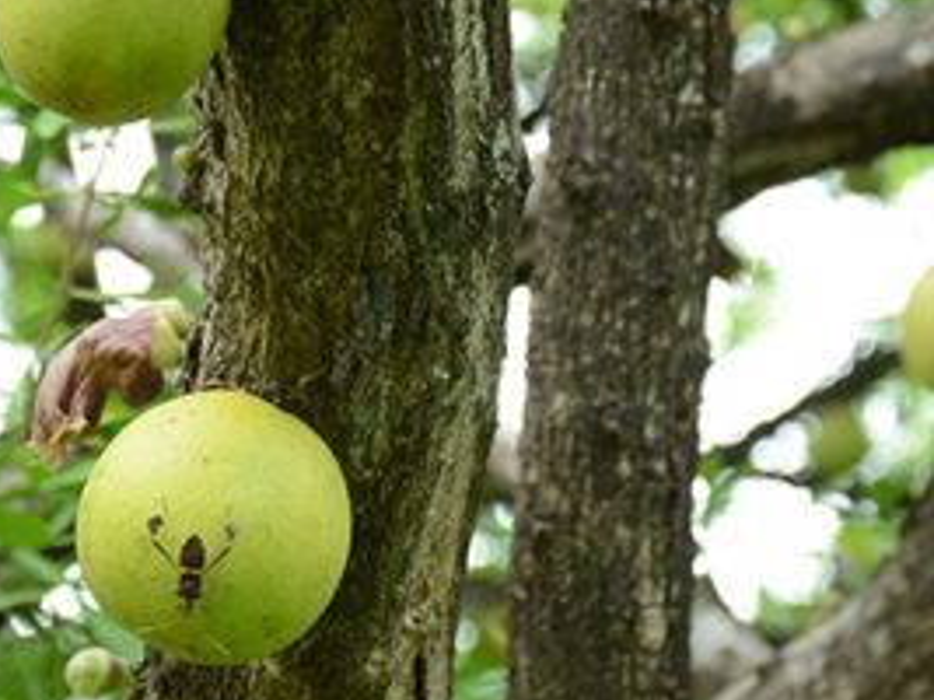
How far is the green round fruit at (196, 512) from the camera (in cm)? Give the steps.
Opposite edges: (213, 388), (213, 668)
Actual span ≈ 8.4 cm
Span in pixels = 668 - 388 = 280 px
Focal length ≈ 5350 px
Depth = focal length · actual span / span in pixels = 5350 · 8.4 / 280 = 160.5 cm
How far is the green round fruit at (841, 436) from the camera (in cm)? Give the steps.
Opposite edges: (838, 403), (838, 478)
Actual span ≈ 6.0 cm
Span in pixels = 478 - 403 = 75 px
Depth = focal length · actual span / span in pixels = 5350 · 6.0 / 75 = 428.0 cm
